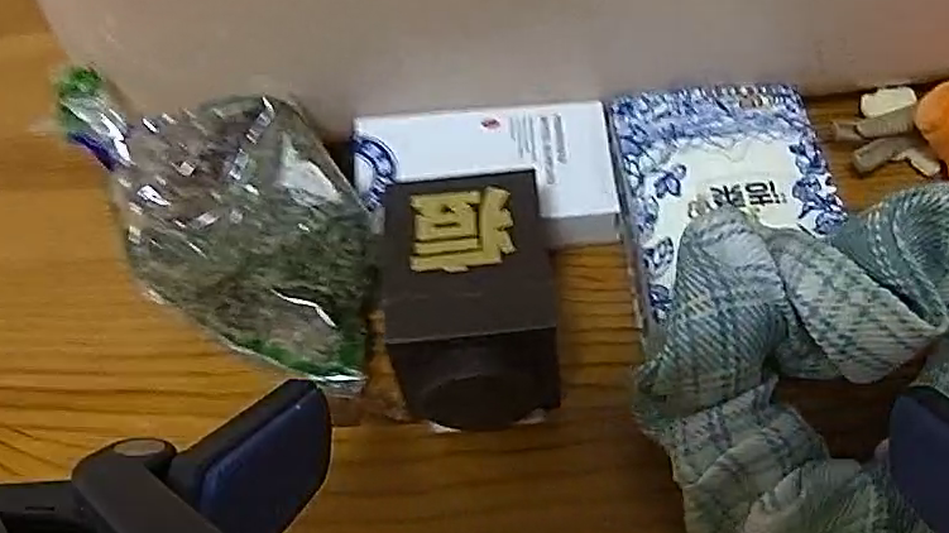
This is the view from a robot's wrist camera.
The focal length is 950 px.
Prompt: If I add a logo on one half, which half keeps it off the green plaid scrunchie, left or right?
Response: left

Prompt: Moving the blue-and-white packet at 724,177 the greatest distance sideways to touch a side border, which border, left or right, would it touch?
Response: left

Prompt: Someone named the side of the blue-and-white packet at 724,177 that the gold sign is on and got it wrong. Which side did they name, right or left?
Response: right

